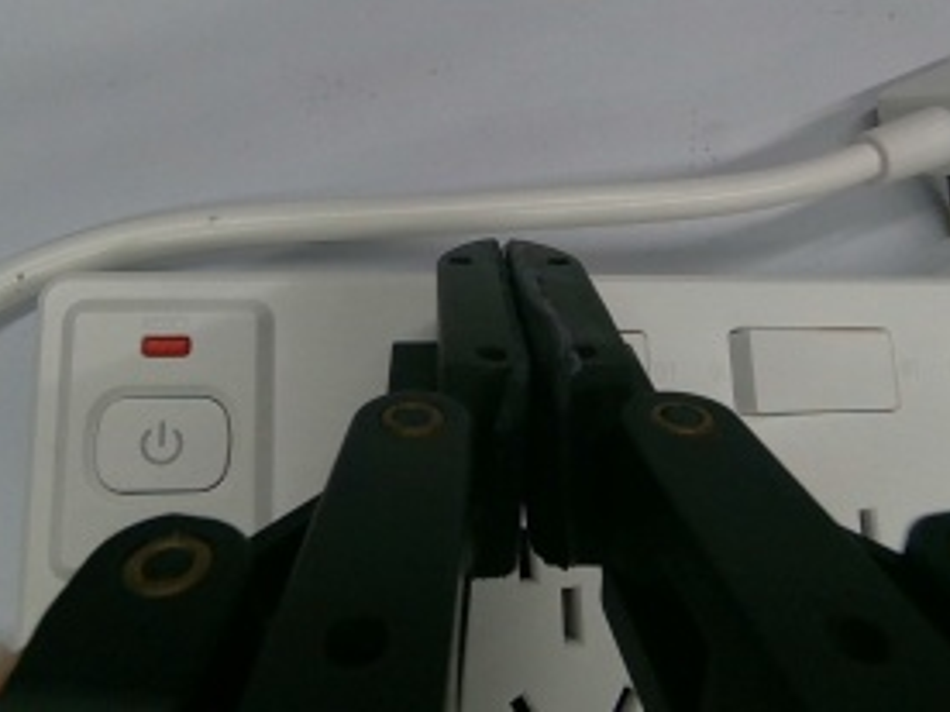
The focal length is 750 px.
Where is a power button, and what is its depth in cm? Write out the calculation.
Location: (163, 438)
Edge pixels: (98, 445), (228, 445)
Apparent size = 228 - 98 = 130 px
Actual size ~ 1.7 cm
Depth = focal length * actual size / apparent size = 750 * 1.7 / 130 = 9.8 cm
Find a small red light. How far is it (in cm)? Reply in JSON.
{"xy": [160, 345], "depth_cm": 10.6}
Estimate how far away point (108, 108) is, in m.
0.14
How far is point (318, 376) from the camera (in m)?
0.11
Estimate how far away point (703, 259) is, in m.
0.15
